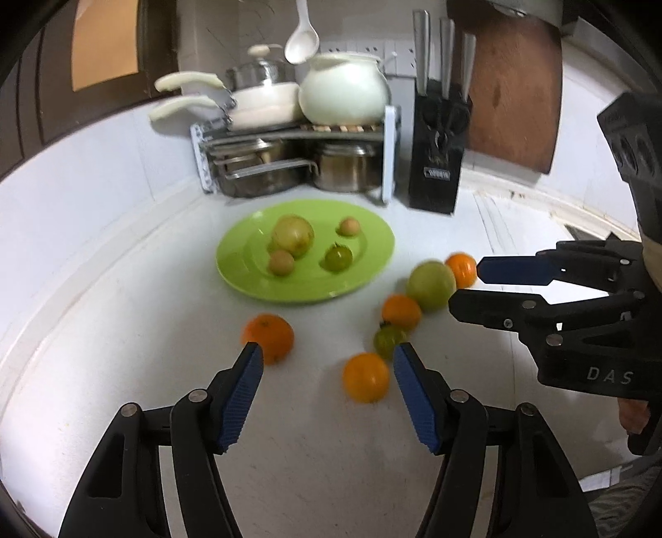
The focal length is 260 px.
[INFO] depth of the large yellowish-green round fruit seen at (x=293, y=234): 0.275 m
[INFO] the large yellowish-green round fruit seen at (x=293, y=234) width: 0.047 m
